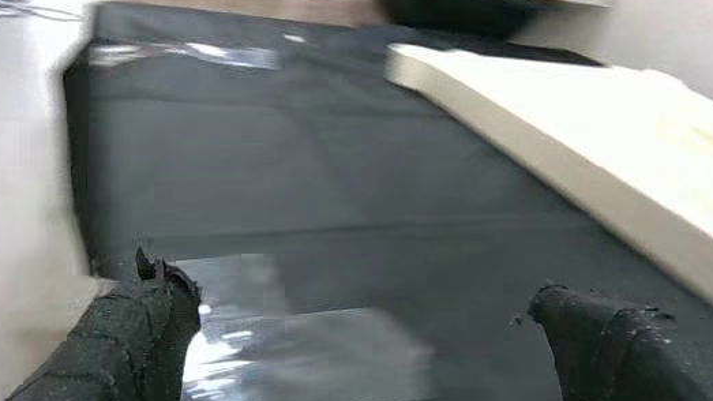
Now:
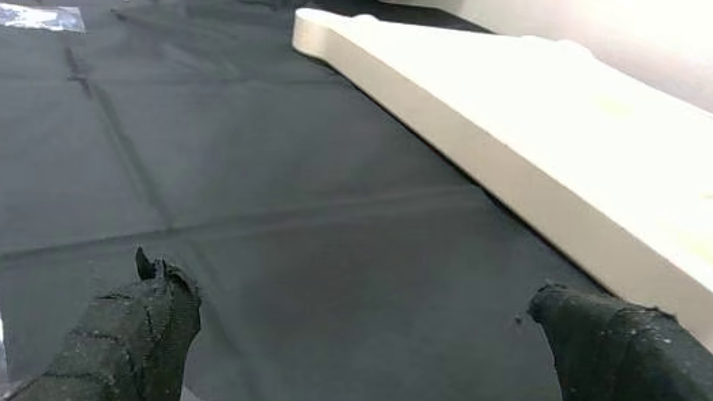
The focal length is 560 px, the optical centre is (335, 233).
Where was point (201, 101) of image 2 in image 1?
[370, 128]
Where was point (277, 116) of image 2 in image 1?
[434, 143]
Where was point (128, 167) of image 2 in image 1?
[325, 176]
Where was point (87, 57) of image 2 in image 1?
[277, 89]
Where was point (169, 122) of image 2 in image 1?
[349, 143]
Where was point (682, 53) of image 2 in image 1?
out of view
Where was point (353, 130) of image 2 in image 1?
[500, 157]
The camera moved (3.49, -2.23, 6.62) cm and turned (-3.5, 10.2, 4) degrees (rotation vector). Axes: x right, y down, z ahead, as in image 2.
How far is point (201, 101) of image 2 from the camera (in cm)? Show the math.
Same point in image 1: (370, 128)
Lens distortion: small
Corrected for the turn = (370, 128) rotated by (3.5, -10.2, -4) degrees = (261, 93)
Shift in x = 261 - 201 = 60 px
Pixels from centre = 261 - 335 = -74 px
Depth = (focal length * move right - pixels from centre * move ahead) / shift = (560 * 3.49 - (-74) * 6.62) / 60 = (1954.4 - (-489.88)) / 60 = 2444.28 / 60 = 40.7 cm
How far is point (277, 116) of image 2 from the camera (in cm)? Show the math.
Same point in image 1: (434, 143)
Lens distortion: small
Corrected for the turn = (434, 143) rotated by (3.5, -10.2, -4) degrees = (326, 106)
Shift in x = 326 - 277 = 49 px
Pixels from centre = 326 - 335 = -9 px
Depth = (focal length * move right - pixels from centre * move ahead) / shift = (560 * 3.49 - (-9) * 6.62) / 49 = (1954.4 - (-59.58)) / 49 = 2013.98 / 49 = 41.1 cm
